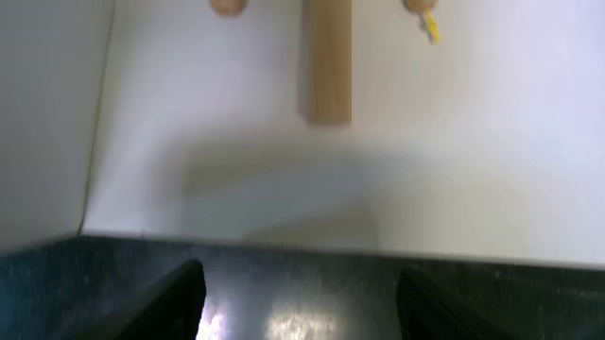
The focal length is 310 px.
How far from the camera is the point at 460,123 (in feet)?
0.401

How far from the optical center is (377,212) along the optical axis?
11.6 cm

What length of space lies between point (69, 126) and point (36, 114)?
14mm

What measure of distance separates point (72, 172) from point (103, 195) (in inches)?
0.48

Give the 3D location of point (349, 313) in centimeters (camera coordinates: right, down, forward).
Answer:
(3.2, 9.2, 20.2)

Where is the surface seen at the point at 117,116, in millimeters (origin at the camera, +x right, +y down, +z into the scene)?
(-63, -19, 106)

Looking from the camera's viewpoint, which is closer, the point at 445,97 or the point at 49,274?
the point at 445,97

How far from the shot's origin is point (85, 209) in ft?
0.338

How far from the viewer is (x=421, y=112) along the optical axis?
12.1 centimetres

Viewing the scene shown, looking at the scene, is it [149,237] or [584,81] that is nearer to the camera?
[149,237]

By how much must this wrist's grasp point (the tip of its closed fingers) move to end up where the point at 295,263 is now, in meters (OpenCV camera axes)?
(-0.004, 0.027, 0.100)

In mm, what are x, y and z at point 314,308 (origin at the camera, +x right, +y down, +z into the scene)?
(9, 88, 200)

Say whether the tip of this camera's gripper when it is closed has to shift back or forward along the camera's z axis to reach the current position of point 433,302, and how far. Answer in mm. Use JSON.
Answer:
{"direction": "back", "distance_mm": 22}

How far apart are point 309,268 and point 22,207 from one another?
0.154m

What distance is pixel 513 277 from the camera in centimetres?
21.7

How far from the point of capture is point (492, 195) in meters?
0.122

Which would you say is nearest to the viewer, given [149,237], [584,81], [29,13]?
[29,13]

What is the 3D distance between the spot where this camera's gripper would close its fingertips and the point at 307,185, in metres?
0.029

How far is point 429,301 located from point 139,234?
92mm

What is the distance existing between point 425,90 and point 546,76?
0.055 meters

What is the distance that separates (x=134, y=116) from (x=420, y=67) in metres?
0.108

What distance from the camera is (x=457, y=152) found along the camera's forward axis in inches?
4.78

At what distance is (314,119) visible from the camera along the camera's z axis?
11.5 centimetres

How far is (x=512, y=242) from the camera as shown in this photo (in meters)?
0.122

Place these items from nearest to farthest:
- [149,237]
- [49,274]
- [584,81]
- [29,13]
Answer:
1. [29,13]
2. [149,237]
3. [584,81]
4. [49,274]

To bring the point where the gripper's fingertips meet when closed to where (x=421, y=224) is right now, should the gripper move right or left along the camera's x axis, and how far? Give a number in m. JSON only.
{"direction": "right", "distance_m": 0.045}
